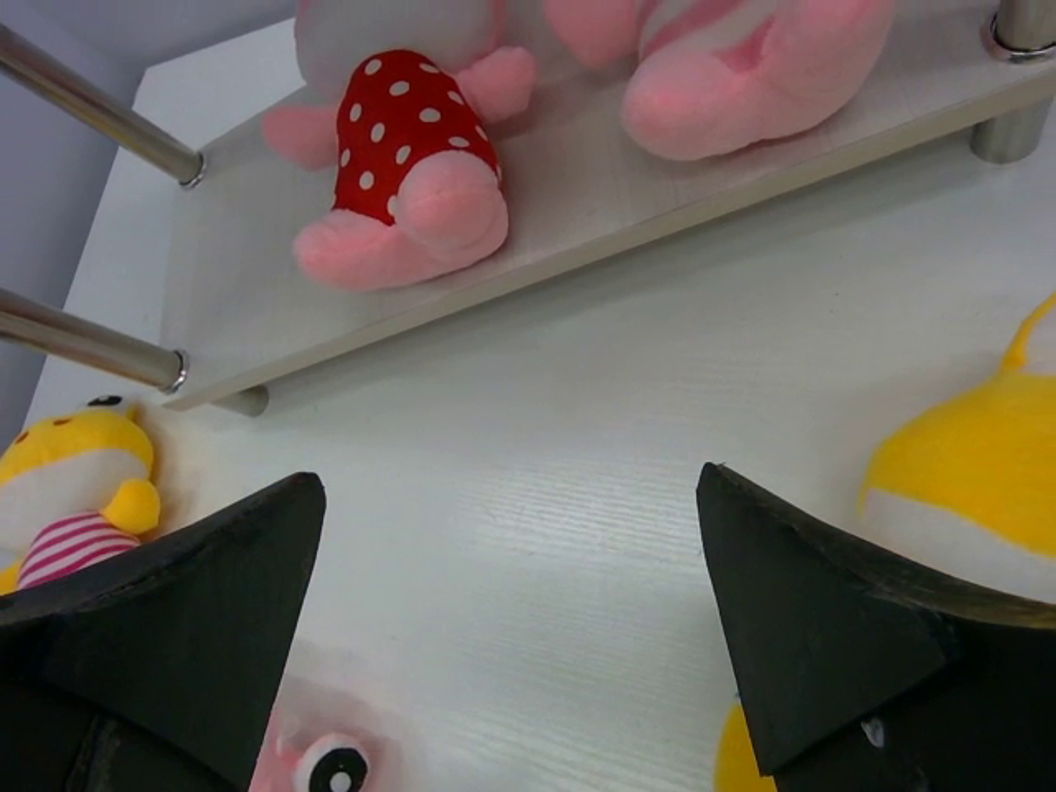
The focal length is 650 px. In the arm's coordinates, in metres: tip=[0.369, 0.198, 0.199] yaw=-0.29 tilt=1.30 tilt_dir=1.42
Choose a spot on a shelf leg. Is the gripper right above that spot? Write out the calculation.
Shelf leg: pixel (1020, 32)
Going straight down, the gripper lands at: (705, 574)
Error right in the picture ~ 0.148 m
Error up in the picture ~ 0.158 m
Picture right, in the arm's axes = (cos(yaw), sin(yaw)) = (cos(-0.29), sin(-0.29)) = (0.958, -0.286)
Picture up, in the arm's axes = (-sin(yaw), cos(yaw)) = (0.286, 0.958)
Move = error right * picture right + error up * picture up = 0.148 * (0.958, -0.286) + 0.158 * (0.286, 0.958) = (0.187, 0.109) m
New position = tip + move = (0.369, 0.198) + (0.187, 0.109) = (0.556, 0.307) m
Distance to move = sqrt(0.187**2 + 0.109**2) = 0.216 m
Lined up (within 0.02 m)? 0.216 >= 0.02, so no
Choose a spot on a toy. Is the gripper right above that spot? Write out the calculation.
Toy: pixel (419, 213)
Going straight down, the gripper lands at: (705, 574)
Error right in the picture ~ -0.058 m
Error up in the picture ~ 0.122 m
Picture right, in the arm's axes = (cos(yaw), sin(yaw)) = (cos(-0.29), sin(-0.29)) = (0.958, -0.286)
Picture up, in the arm's axes = (-sin(yaw), cos(yaw)) = (0.286, 0.958)
Move = error right * picture right + error up * picture up = -0.058 * (0.958, -0.286) + 0.122 * (0.286, 0.958) = (-0.021, 0.133) m
New position = tip + move = (0.369, 0.198) + (-0.021, 0.133) = (0.348, 0.331) m
Distance to move = sqrt((-0.021)**2 + 0.133**2) = 0.135 m
Lined up (within 0.02 m)? 0.135 >= 0.02, so no
